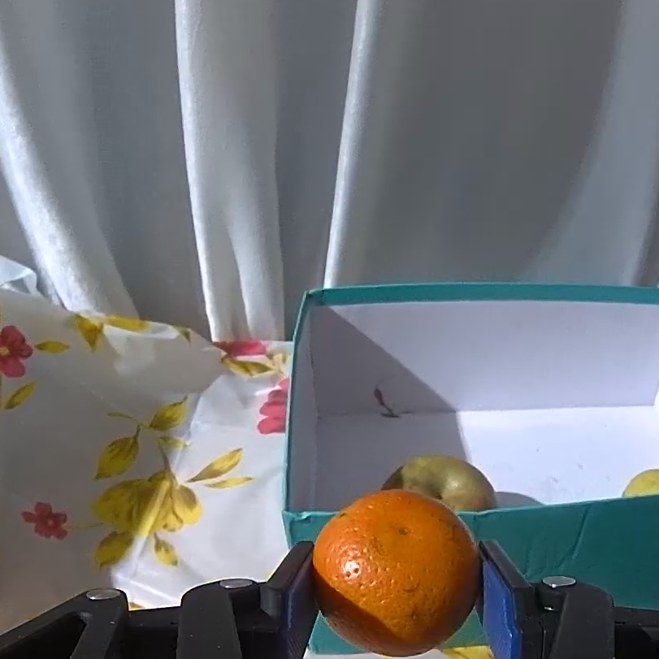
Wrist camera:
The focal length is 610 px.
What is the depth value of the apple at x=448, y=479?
Roughly 0.328 m

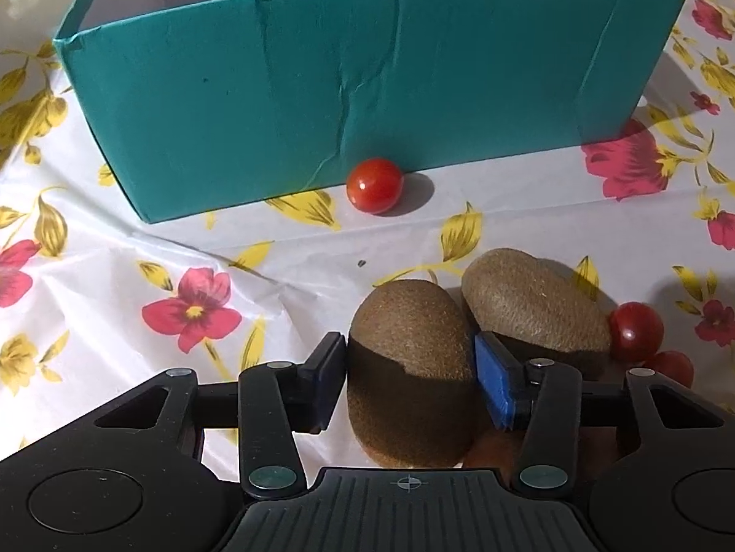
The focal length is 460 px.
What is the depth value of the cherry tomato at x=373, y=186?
Roughly 0.204 m

